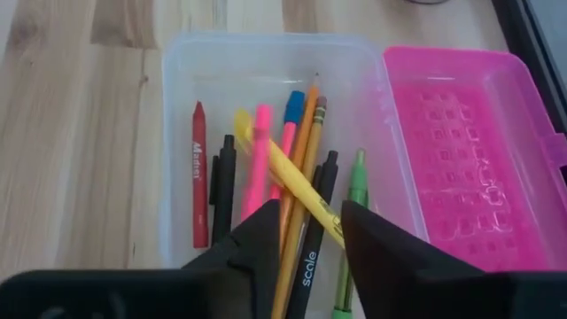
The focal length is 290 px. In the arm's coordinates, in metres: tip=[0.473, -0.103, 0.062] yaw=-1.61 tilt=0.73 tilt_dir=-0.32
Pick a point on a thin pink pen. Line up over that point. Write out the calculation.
Thin pink pen: pixel (294, 107)
Spot straight below the gripper: (274, 229)
Offset right in the image ≈ 0.010 m
Offset up in the image ≈ 0.077 m
Image right, in the arm's axes = (cos(yaw), sin(yaw)) = (cos(-1.61), sin(-1.61)) = (-0.039, -0.999)
Image up, in the arm's axes = (-sin(yaw), cos(yaw)) = (0.999, -0.039)
Move = offset right · image right + offset up · image up = 0.010 · (-0.039, -0.999) + 0.077 · (0.999, -0.039) = (0.077, -0.013) m
Target = tip + move = (0.473, -0.103) + (0.077, -0.013) = (0.550, -0.116) m
Length of the move = √(0.077² + (-0.013)²) = 0.078 m
Already lined up (within 0.02 m)? 0.078 ≥ 0.02, so no
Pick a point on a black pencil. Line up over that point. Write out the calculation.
Black pencil: pixel (314, 233)
Spot straight below the gripper: (274, 229)
Offset right in the image ≈ 0.021 m
Offset up in the image ≈ -0.003 m
Image right, in the arm's axes = (cos(yaw), sin(yaw)) = (cos(-1.61), sin(-1.61)) = (-0.039, -0.999)
Image up, in the arm's axes = (-sin(yaw), cos(yaw)) = (0.999, -0.039)
Move = offset right · image right + offset up · image up = 0.021 · (-0.039, -0.999) + (-0.003) · (0.999, -0.039) = (-0.004, -0.021) m
Target = tip + move = (0.473, -0.103) + (-0.004, -0.021) = (0.469, -0.124) m
Length of the move = √((-0.004)² + (-0.021)²) = 0.021 m
Already lined up (within 0.02 m)? 0.021 ≥ 0.02, so no
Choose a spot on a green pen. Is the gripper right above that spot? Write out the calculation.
Green pen: pixel (359, 180)
Spot straight below the gripper: (274, 229)
Offset right in the image ≈ 0.052 m
Offset up in the image ≈ 0.030 m
Image right, in the arm's axes = (cos(yaw), sin(yaw)) = (cos(-1.61), sin(-1.61)) = (-0.039, -0.999)
Image up, in the arm's axes = (-sin(yaw), cos(yaw)) = (0.999, -0.039)
Move = offset right · image right + offset up · image up = 0.052 · (-0.039, -0.999) + 0.030 · (0.999, -0.039) = (0.028, -0.053) m
Target = tip + move = (0.473, -0.103) + (0.028, -0.053) = (0.501, -0.156) m
Length of the move = √(0.028² + (-0.053)²) = 0.060 m
Lined up (within 0.02 m)? 0.060 ≥ 0.02, so no
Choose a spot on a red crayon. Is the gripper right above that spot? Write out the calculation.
Red crayon: pixel (199, 127)
Spot straight below the gripper: (274, 229)
Offset right in the image ≈ -0.049 m
Offset up in the image ≈ 0.059 m
Image right, in the arm's axes = (cos(yaw), sin(yaw)) = (cos(-1.61), sin(-1.61)) = (-0.039, -0.999)
Image up, in the arm's axes = (-sin(yaw), cos(yaw)) = (0.999, -0.039)
Move = offset right · image right + offset up · image up = -0.049 · (-0.039, -0.999) + 0.059 · (0.999, -0.039) = (0.061, 0.047) m
Target = tip + move = (0.473, -0.103) + (0.061, 0.047) = (0.534, -0.056) m
Length of the move = √(0.061² + 0.047²) = 0.077 m
Lined up (within 0.02 m)? 0.077 ≥ 0.02, so no
